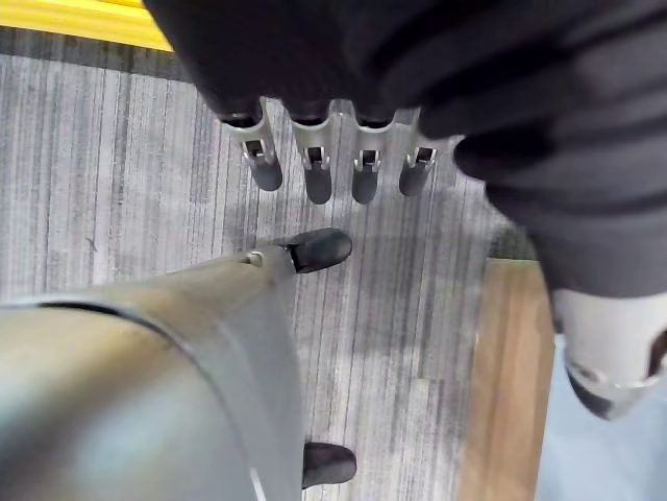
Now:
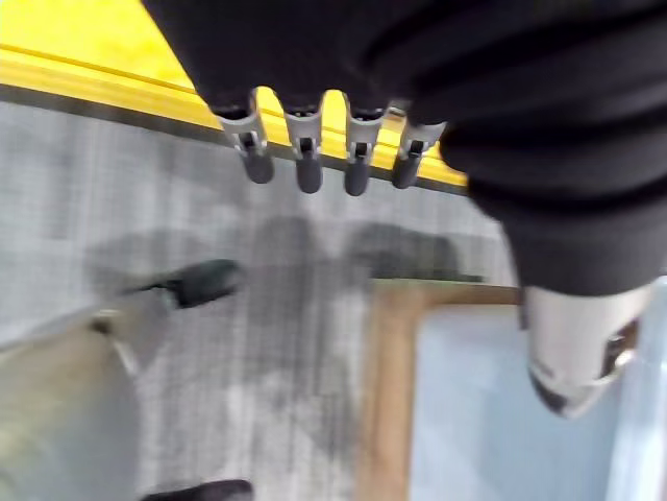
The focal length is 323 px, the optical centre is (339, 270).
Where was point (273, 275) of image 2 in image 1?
[383, 246]
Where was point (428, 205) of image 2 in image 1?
hidden
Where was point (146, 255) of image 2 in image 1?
[269, 220]
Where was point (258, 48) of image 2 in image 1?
on the gripper
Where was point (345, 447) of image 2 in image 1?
[450, 439]
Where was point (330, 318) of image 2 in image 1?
[441, 298]
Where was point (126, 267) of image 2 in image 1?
[250, 232]
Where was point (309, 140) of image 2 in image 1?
on the gripper
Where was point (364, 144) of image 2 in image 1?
on the gripper
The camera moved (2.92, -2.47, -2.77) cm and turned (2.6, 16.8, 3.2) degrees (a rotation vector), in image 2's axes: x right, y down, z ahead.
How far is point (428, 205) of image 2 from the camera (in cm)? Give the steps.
In image 1: hidden, so can't triangulate
Estimated depth ≈ 71.6 cm
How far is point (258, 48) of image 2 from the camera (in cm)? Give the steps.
In image 1: it moves with the camera, so can't triangulate
Estimated depth ≈ 7.0 cm
